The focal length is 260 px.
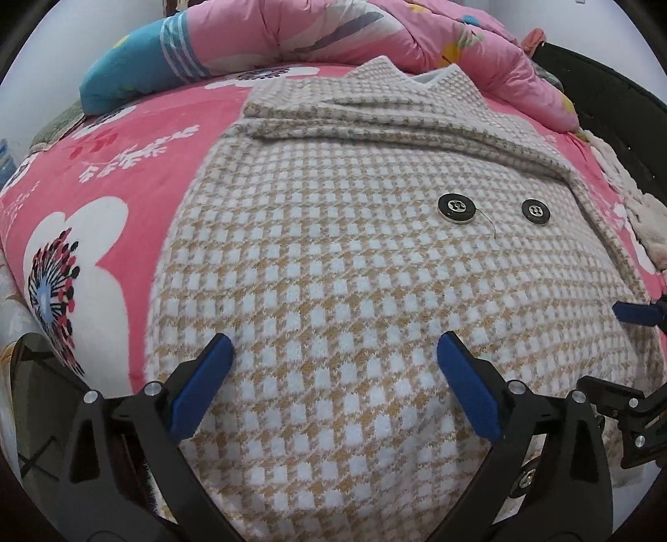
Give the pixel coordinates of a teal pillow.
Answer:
(138, 70)

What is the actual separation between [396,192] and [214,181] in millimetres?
128

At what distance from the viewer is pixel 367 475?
2.95 inches

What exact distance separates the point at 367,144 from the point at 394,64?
0.523 meters

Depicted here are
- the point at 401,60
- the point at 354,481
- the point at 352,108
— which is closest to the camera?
the point at 354,481

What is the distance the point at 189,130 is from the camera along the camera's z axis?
0.773 feet

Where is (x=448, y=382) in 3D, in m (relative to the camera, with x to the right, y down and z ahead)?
(0.046, 0.047, 0.090)

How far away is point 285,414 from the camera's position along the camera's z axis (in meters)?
0.091

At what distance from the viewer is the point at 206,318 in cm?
11.0

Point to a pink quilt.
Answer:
(375, 37)

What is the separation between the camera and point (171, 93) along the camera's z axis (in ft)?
1.350

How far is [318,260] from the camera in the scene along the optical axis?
131mm

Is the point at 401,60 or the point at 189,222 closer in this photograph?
the point at 189,222

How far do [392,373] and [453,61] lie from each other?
751mm

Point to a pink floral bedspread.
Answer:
(116,166)

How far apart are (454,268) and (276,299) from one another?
9.5 cm

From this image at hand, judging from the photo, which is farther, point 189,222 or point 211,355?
point 189,222

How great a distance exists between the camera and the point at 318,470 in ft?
0.254

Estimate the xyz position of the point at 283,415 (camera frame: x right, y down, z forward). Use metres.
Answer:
(-0.021, 0.061, 0.091)

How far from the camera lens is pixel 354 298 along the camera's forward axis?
11.9 centimetres
